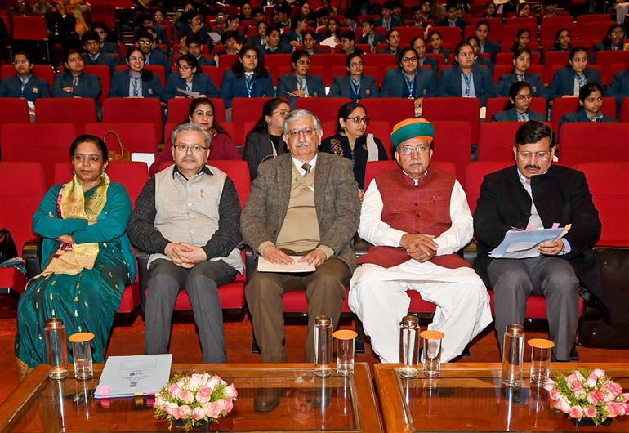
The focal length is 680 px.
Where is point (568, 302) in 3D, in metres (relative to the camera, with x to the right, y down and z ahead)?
(1.03, 0.35, 2.76)

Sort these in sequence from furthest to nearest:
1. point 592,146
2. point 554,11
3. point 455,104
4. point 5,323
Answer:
point 554,11 > point 455,104 > point 592,146 > point 5,323

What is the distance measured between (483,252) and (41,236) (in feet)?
6.59

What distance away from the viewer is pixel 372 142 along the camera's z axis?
395 cm

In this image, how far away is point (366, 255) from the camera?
9.97 ft

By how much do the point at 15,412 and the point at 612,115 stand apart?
15.7ft

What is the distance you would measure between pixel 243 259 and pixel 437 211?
0.94 metres

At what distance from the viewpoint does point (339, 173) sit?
3174mm

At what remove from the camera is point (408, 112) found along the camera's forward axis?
16.5 ft

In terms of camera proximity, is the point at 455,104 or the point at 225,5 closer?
the point at 455,104

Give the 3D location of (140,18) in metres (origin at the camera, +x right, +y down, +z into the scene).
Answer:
(-2.59, -2.94, 10.06)

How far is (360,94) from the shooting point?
629cm

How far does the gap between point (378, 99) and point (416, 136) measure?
2053 millimetres

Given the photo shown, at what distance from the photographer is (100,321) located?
285 cm

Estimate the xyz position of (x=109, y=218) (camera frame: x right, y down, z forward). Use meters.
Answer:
(-0.93, 0.01, 3.07)

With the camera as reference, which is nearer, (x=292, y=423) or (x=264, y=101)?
(x=292, y=423)

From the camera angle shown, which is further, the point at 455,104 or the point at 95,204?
the point at 455,104

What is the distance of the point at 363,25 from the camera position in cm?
912

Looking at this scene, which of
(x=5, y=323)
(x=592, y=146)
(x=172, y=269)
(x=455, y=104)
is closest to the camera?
(x=172, y=269)

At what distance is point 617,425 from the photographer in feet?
6.28

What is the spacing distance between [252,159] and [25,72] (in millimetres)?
3370

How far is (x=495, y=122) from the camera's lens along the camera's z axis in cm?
428

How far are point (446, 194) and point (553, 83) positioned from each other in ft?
13.6
